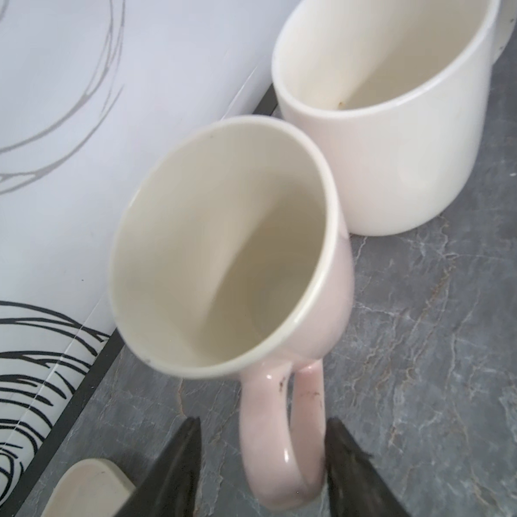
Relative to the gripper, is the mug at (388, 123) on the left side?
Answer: no
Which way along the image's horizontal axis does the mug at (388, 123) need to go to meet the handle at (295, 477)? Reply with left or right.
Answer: left
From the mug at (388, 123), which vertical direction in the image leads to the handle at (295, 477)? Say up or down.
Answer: down
